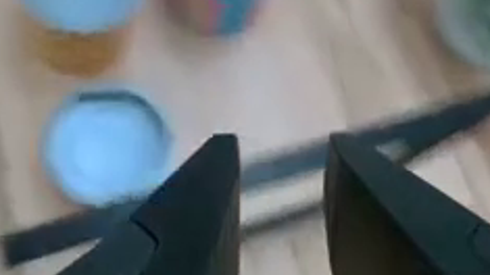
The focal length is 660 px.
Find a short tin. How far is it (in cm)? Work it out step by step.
Location: (109, 130)
Edges: (43, 158), (169, 129)
Span in the image = sqrt((169 - 43)^2 + (158 - 129)^2) = 129 px
Physical span ≈ 6.7 cm
Depth = focal length * physical span / span in the image = 660 * 6.7 / 129 = 34.3 cm
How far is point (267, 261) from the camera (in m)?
0.397
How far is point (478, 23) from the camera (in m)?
0.410
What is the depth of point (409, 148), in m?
0.258
